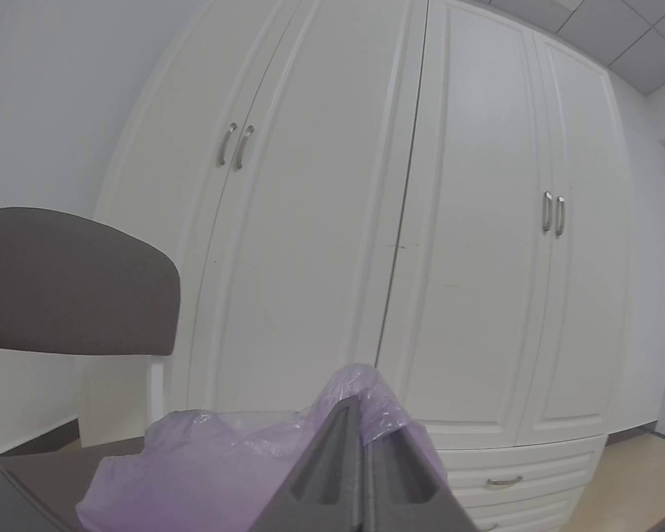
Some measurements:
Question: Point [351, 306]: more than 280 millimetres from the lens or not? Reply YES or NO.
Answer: YES.

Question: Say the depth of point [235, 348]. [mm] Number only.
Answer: 534

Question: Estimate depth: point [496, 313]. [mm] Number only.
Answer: 517

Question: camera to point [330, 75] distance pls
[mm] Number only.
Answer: 577

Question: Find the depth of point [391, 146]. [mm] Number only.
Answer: 554

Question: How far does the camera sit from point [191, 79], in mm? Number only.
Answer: 597

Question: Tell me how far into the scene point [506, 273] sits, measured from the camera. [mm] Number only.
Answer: 523

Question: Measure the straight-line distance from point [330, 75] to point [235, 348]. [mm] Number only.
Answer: 683

